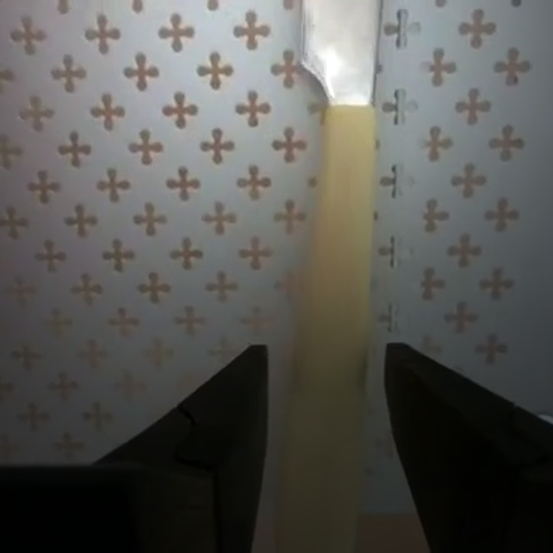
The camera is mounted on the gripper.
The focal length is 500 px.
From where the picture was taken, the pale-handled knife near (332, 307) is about 10 centimetres away.
